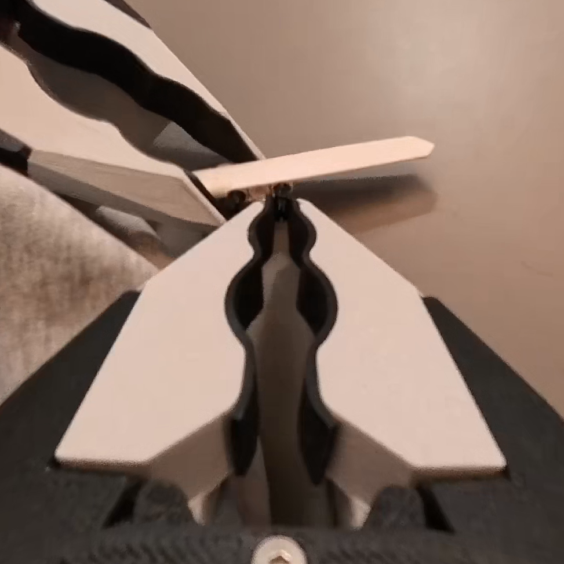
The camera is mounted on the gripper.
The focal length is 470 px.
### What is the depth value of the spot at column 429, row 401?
74 mm.

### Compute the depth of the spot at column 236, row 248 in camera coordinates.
107 mm.

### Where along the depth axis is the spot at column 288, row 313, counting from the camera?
161 mm.

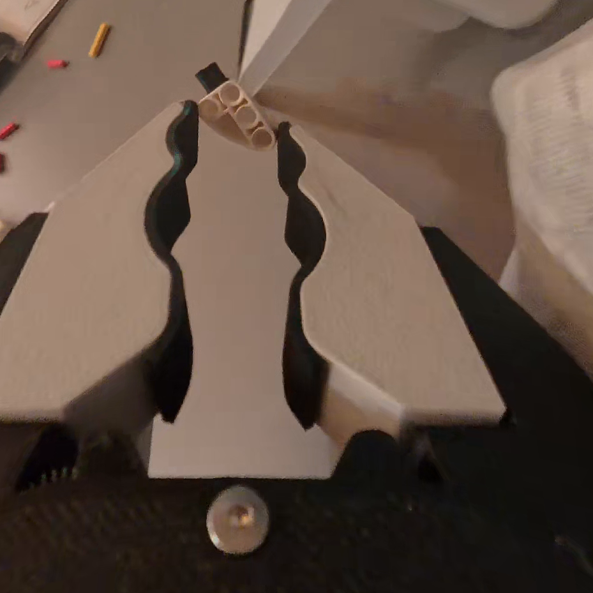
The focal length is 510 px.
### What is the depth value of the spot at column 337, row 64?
200 mm.

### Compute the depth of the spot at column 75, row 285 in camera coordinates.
80 mm.

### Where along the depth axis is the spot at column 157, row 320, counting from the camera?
77 mm.

